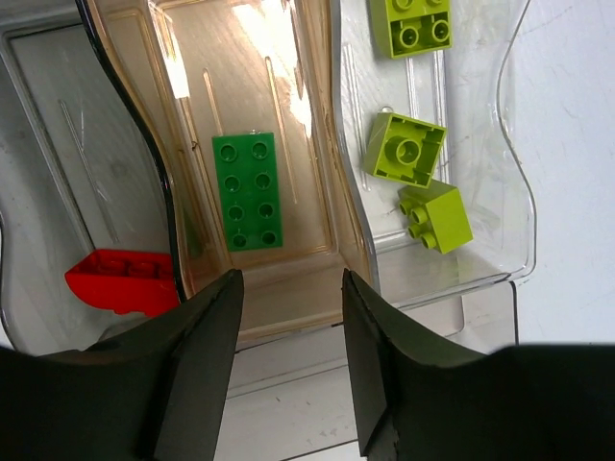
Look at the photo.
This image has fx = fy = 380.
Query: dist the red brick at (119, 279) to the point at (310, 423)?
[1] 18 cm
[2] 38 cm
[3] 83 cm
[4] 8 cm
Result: [1] 18 cm
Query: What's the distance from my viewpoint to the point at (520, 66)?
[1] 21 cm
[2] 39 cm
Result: [1] 21 cm
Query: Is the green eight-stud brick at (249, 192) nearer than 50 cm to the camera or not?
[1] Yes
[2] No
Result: [1] Yes
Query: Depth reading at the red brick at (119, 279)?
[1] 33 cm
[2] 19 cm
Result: [2] 19 cm
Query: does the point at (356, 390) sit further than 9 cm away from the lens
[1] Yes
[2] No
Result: [1] Yes
